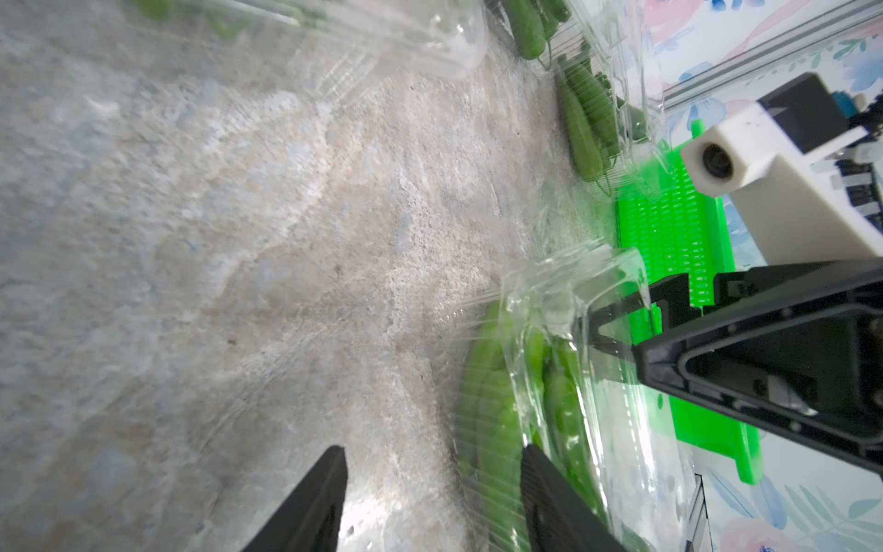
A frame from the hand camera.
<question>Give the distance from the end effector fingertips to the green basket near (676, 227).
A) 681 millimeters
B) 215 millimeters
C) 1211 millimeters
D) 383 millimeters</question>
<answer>D)</answer>
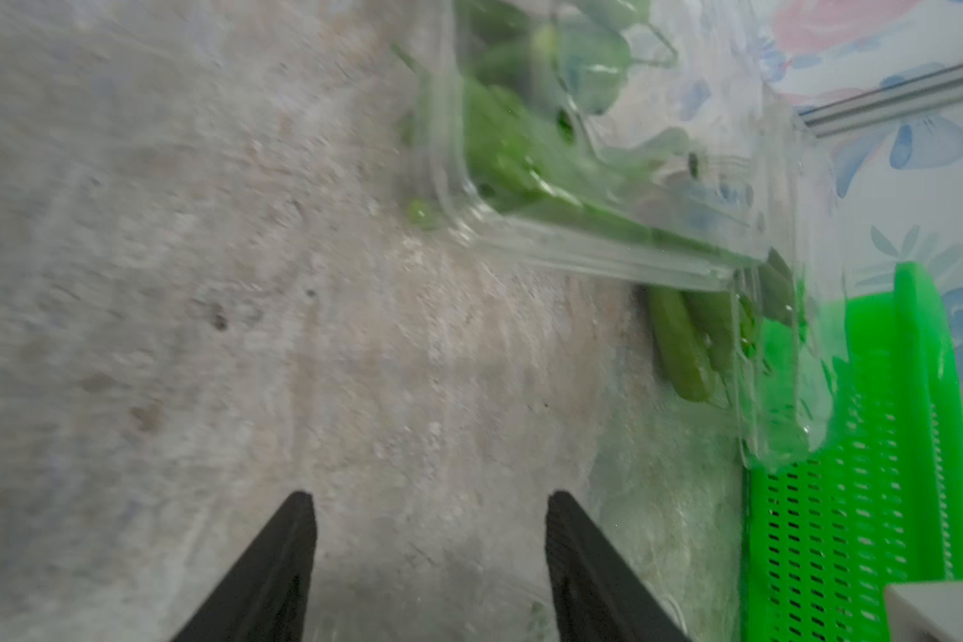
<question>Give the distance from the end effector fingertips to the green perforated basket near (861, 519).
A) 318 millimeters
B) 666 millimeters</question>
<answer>A)</answer>
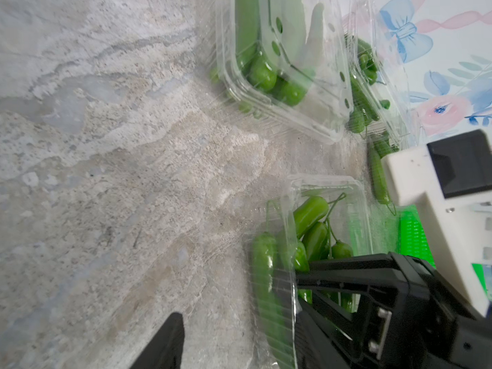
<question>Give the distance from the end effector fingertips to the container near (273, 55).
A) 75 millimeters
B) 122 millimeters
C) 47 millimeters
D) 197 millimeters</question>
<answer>B)</answer>
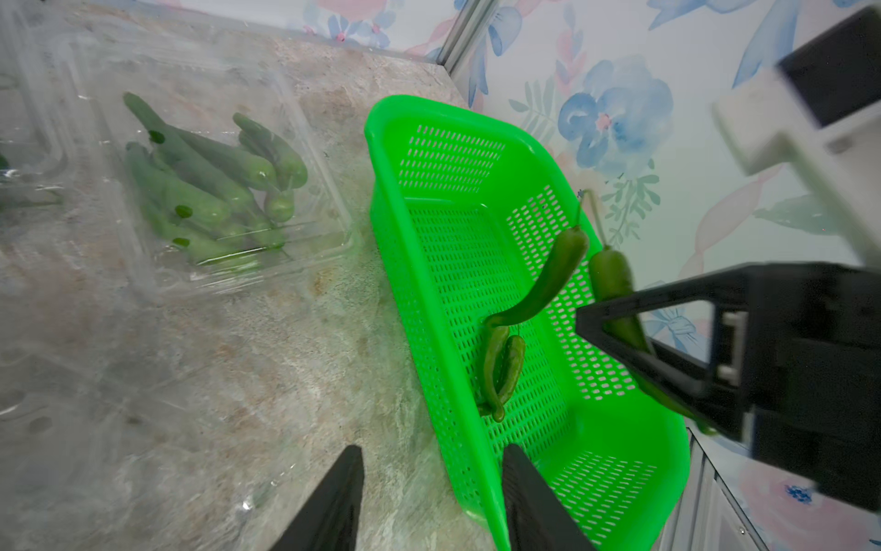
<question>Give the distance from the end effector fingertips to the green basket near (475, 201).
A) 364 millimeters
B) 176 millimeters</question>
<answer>A)</answer>
